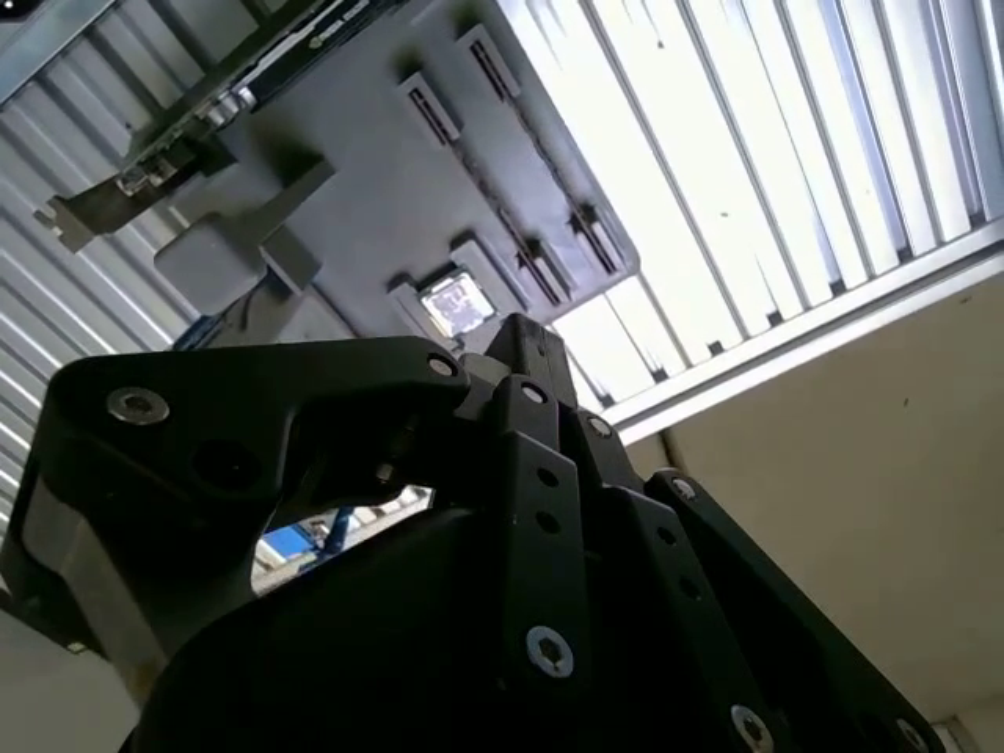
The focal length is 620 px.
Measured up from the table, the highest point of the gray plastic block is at 0.136 metres.
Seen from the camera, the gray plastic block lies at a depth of 0.221 metres.
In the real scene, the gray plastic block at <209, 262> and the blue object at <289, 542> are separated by 0.127 metres, point to point.
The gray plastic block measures 0.028 metres across.
